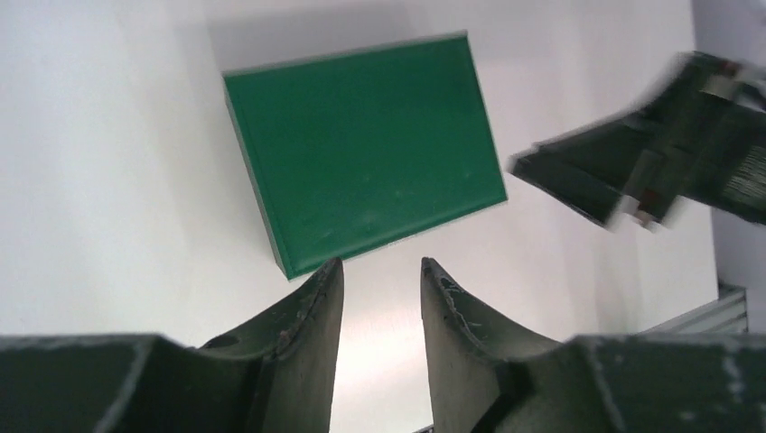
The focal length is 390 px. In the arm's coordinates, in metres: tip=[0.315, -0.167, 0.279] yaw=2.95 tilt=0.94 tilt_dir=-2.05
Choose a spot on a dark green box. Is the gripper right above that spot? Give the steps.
Dark green box: at (362, 125)
Where the gripper would land: (303, 240)
Offset right in the picture ≈ 0.050 m
Offset up in the picture ≈ 0.096 m
Picture right, in the arm's axes = (cos(yaw), sin(yaw)) = (cos(2.95), sin(2.95)) = (-0.982, 0.190)
Picture up, in the arm's axes = (-sin(yaw), cos(yaw)) = (-0.190, -0.982)
Move = offset right × picture right + offset up × picture up = 0.050 × (-0.982, 0.190) + 0.096 × (-0.190, -0.982) = (-0.067, -0.085) m
Target = tip + move = (0.315, -0.167) + (-0.067, -0.085) = (0.248, -0.252) m
Distance to move = √((-0.067)² + (-0.085)²) = 0.108 m
Lined up (within 0.02 m)? 0.108 ≥ 0.02, so no
